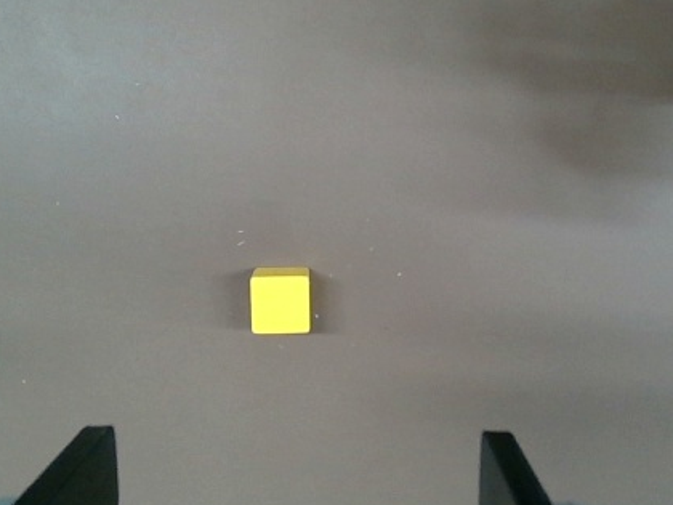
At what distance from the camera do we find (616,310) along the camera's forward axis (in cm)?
58.4

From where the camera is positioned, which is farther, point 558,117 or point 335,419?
point 335,419

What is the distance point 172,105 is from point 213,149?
0.05 m

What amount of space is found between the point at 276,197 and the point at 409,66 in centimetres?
16.9

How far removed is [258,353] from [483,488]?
0.45 meters

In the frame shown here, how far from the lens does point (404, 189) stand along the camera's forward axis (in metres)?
0.57

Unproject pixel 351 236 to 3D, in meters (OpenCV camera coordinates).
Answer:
(0.014, -0.015, 0.572)

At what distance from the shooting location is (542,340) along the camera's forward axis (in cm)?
58.7

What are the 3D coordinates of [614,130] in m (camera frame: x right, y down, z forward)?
(0.256, -0.112, 0.561)

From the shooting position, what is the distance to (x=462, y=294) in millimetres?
580

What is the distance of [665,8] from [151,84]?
472 millimetres

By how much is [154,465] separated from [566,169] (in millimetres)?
476

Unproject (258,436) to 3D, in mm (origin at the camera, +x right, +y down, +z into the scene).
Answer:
(-73, 174, 596)

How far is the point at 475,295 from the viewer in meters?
0.58

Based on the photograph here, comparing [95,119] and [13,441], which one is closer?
[95,119]

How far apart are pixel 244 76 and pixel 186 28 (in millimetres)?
66

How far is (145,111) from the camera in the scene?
0.55 m

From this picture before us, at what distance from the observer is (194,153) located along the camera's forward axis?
559 millimetres

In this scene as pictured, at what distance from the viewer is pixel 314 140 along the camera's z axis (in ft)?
1.83

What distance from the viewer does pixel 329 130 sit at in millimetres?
558
